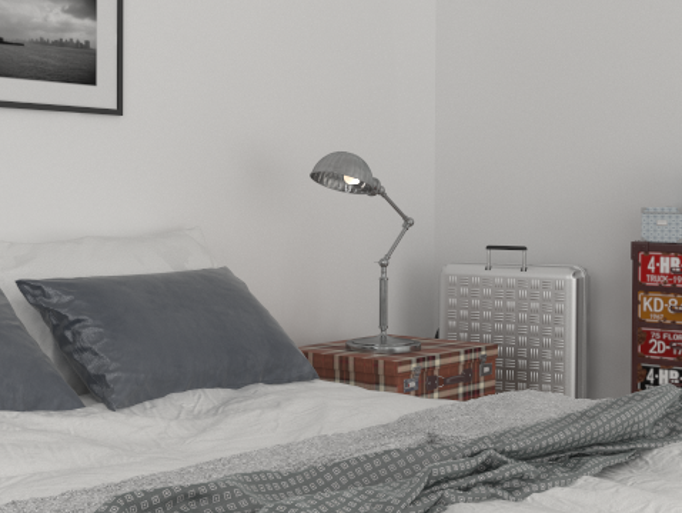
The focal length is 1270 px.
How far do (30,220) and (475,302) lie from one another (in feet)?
6.55

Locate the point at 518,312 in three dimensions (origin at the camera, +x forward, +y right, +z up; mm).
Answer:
(5071, 709, -221)

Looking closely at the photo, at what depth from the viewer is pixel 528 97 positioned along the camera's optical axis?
17.5 ft

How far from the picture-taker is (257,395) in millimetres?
3543

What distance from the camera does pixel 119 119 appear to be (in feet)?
13.6

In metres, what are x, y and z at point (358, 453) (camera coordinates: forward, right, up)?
(2.56, 0.04, -0.40)

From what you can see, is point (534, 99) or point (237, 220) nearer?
point (237, 220)

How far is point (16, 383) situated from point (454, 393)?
6.26 ft

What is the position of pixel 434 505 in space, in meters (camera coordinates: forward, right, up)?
(2.33, 0.17, -0.45)

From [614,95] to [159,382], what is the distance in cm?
254

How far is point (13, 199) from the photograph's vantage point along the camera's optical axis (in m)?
3.81

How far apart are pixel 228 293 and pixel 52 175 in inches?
27.1

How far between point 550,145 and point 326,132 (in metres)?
0.97

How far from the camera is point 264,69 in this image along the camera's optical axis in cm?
470

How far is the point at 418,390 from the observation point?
4.32 metres

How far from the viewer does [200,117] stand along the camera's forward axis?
14.6 feet

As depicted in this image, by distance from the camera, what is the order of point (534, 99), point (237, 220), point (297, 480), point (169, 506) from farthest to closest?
point (534, 99) > point (237, 220) > point (297, 480) > point (169, 506)

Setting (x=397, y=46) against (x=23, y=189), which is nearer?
(x=23, y=189)

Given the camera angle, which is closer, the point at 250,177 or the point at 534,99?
the point at 250,177

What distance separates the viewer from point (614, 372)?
514 cm

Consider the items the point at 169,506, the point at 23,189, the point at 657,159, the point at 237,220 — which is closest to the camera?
the point at 169,506

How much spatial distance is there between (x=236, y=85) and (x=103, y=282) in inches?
51.6

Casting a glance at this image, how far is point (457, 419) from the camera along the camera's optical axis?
2956 millimetres
